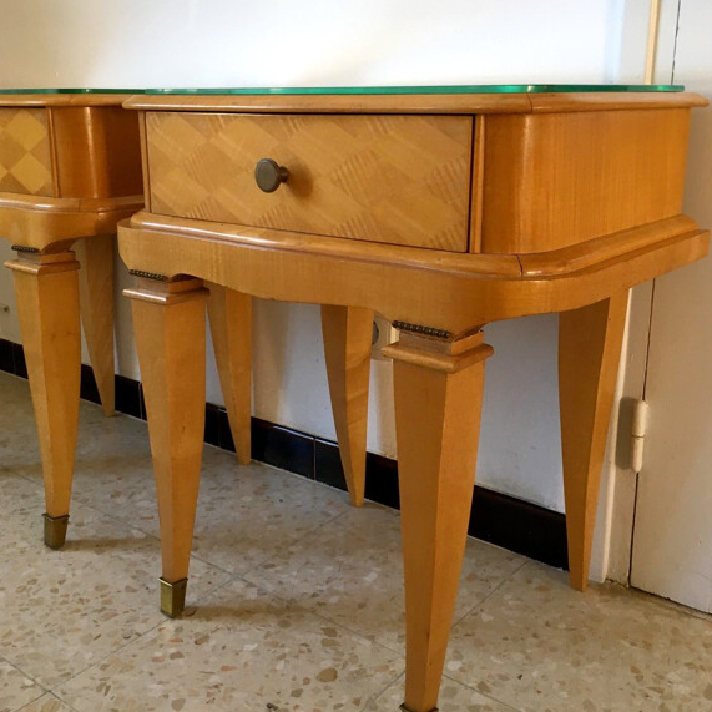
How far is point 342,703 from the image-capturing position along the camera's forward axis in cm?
105

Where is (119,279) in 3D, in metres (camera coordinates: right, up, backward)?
(-0.54, 0.17, -1.94)

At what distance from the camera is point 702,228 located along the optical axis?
3.70ft

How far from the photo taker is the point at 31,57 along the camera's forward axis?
75.9 inches

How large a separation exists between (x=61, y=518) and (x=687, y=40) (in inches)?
45.8

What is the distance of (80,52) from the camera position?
5.96 feet

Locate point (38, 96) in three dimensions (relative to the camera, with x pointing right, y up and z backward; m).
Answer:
(-0.46, 0.38, -1.23)

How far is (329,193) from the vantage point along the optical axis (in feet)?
2.94

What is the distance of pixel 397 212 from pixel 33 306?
0.72 metres

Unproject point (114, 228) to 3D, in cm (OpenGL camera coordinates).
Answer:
(-37, 19, -129)

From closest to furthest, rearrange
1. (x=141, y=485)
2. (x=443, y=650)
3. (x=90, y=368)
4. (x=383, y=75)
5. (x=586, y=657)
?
1. (x=443, y=650)
2. (x=586, y=657)
3. (x=383, y=75)
4. (x=141, y=485)
5. (x=90, y=368)

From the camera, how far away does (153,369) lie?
115 cm

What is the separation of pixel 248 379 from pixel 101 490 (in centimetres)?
34

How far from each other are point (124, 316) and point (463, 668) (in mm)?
1168

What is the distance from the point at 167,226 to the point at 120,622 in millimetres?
560

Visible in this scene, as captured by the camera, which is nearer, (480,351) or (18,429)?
(480,351)

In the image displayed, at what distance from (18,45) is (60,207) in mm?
930

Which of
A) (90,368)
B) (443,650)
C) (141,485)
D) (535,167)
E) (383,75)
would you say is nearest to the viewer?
(535,167)

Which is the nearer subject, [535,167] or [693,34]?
[535,167]

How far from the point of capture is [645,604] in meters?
1.26

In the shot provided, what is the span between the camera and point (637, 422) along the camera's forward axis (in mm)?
1237

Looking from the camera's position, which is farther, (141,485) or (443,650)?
(141,485)

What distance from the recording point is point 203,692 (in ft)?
3.51
